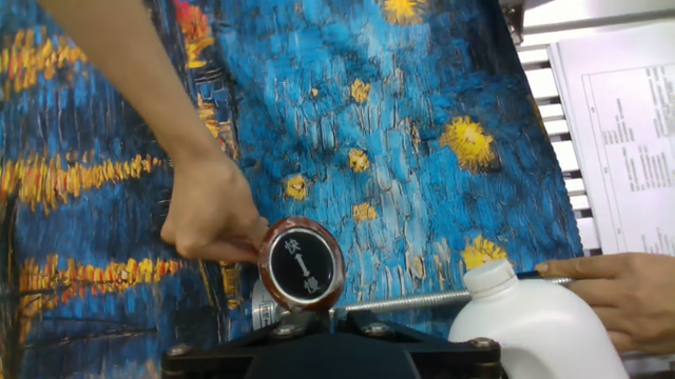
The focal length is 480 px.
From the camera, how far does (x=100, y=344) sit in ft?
1.579

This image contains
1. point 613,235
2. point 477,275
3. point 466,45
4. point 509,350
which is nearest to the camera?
point 509,350

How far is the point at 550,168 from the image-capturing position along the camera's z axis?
0.483 m

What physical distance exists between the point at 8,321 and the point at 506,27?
59.8 cm

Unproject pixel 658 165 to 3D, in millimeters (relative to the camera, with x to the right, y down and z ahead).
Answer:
(318, -19, 479)

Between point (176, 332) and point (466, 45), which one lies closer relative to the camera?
point (176, 332)

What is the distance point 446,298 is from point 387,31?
287 mm

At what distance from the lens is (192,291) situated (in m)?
0.485

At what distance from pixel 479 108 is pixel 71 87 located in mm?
445

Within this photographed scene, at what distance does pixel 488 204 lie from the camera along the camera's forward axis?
1.582 feet

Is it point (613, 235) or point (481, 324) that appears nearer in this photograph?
point (481, 324)

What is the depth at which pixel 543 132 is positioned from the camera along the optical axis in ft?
1.601

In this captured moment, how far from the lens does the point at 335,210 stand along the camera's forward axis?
1.610 feet

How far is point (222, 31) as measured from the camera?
529 millimetres

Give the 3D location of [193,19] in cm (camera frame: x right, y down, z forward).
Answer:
(-16.4, -18.5, 53.4)

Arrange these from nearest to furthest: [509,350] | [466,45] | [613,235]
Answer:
[509,350], [613,235], [466,45]

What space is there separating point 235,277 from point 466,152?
0.269m

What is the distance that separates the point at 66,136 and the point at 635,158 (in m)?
0.595

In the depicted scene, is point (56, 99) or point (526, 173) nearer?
point (526, 173)

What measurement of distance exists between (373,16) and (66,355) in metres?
0.475

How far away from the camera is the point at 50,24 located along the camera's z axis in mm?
545

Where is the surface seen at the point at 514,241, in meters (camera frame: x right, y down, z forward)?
(0.172, 0.056, 0.474)

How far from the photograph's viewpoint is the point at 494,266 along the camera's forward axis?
387mm
